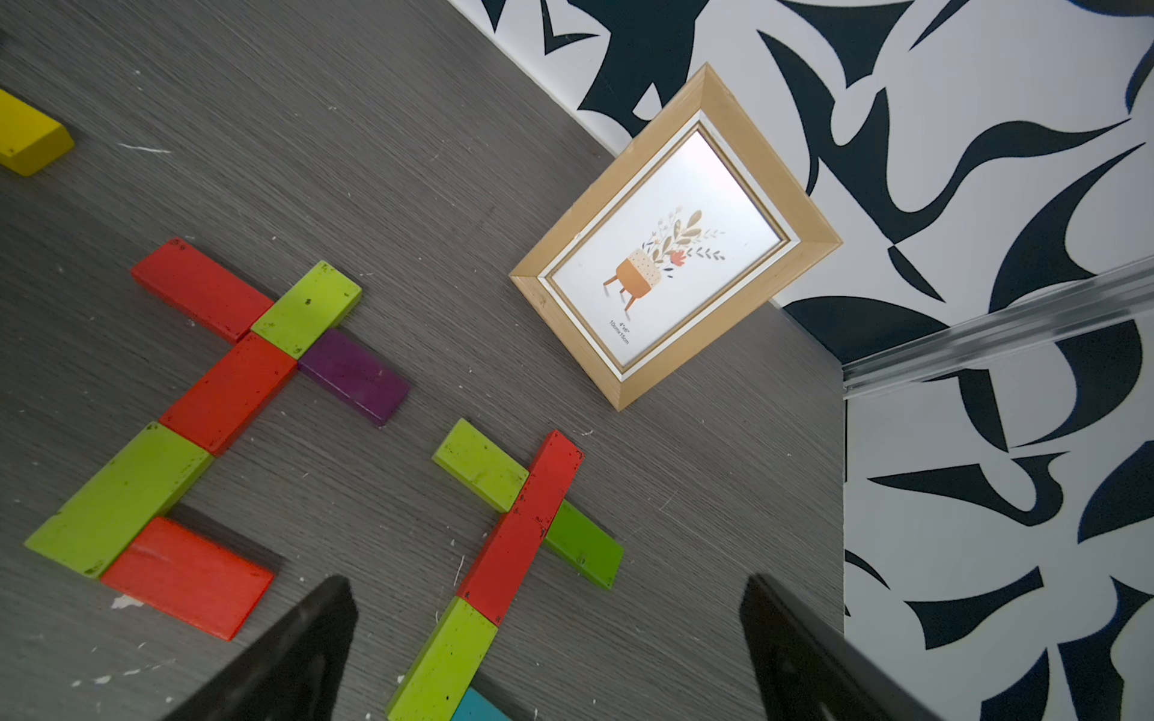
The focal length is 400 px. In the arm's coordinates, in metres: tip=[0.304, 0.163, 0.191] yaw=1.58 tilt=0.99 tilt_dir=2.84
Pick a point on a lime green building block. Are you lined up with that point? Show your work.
Lime green building block: at (439, 679)
Spot straight below the gripper: (428, 583)
Offset right in the image ≈ 0.010 m
Offset up in the image ≈ -0.043 m
Image right, in the arm's axes = (cos(yaw), sin(yaw)) = (cos(1.58), sin(1.58)) = (-0.009, 1.000)
Image up, in the arm's axes = (-sin(yaw), cos(yaw)) = (-1.000, -0.009)
Move = offset right · image right + offset up · image up = 0.010 · (-0.009, 1.000) + (-0.043) · (-1.000, -0.009) = (0.043, 0.010) m
Target = tip + move = (0.304, 0.163) + (0.043, 0.010) = (0.347, 0.173) m
Distance to move = √(0.043² + 0.010²) = 0.044 m
Lined up (within 0.02 m)? 0.044 ≥ 0.02, so no
